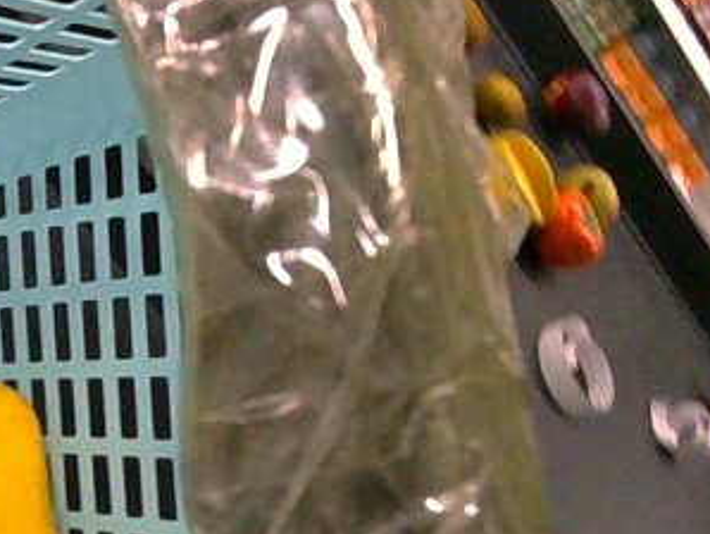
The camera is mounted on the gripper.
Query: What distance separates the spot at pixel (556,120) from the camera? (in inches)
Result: 51.4
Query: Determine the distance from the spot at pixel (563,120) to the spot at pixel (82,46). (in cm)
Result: 108.9
